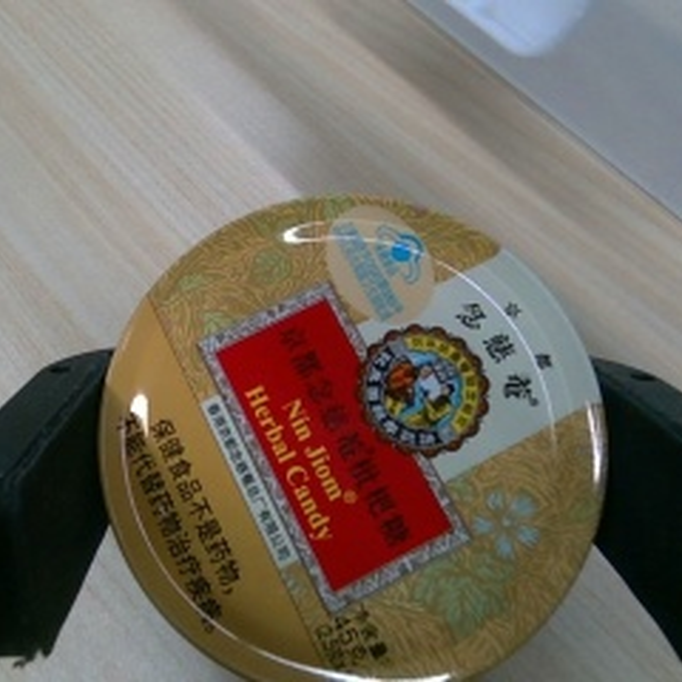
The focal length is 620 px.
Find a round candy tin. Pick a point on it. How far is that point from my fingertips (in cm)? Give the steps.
Where the fingertips would meet: at (326, 376), depth ≈ 11.2 cm
Round candy tin: at (350, 441), depth ≈ 7.8 cm
Forward = object depth − fingertip depth = 7.8 − 11.2 = -3.4 cm
Right of the fingertips ≈ 0.0 cm
Down from the fingertips ≈ 0.6 cm
Straight-line distance = √(forward² + right² + down²) = √((-3.4)² + 0.0² + 0.6²) = 3.5 cm
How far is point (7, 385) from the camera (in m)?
0.140
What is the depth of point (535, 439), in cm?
7.7
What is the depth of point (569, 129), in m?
0.156
